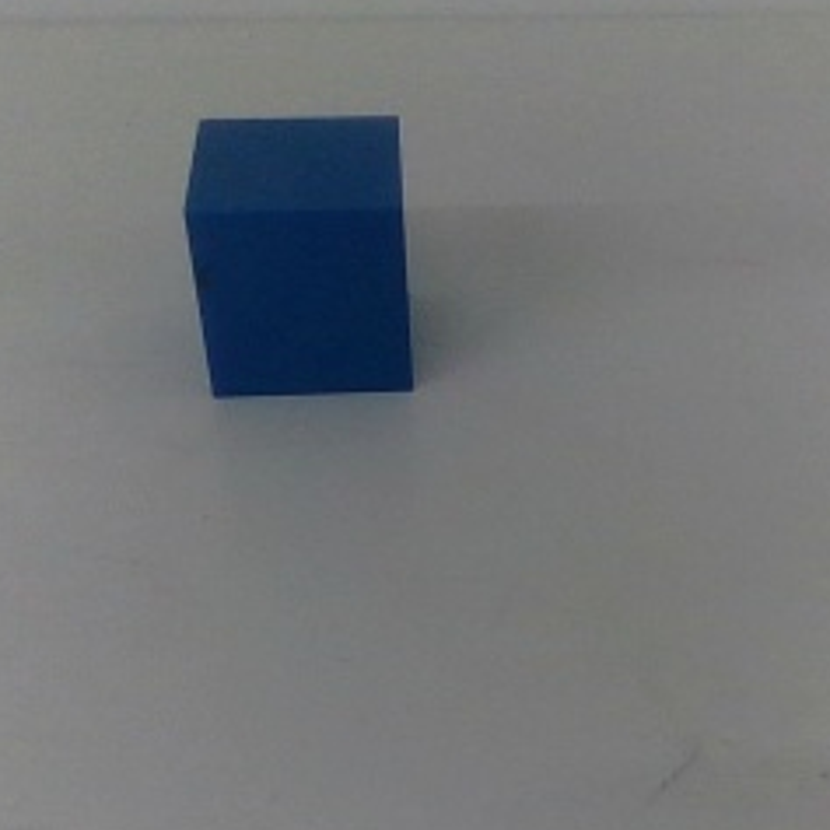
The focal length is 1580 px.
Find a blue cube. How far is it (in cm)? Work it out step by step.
Pixel: (295, 180)
Edge pixels: (292, 120), (303, 393)
Span in pixels = sqrt((303 - 292)^2 + (393 - 120)^2) = 273 px
Actual span ≈ 6.9 cm
Depth = focal length * actual span / span in pixels = 1580 * 6.9 / 273 = 39.9 cm
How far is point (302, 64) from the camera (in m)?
0.564
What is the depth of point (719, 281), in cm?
44.1
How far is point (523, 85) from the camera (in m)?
0.549
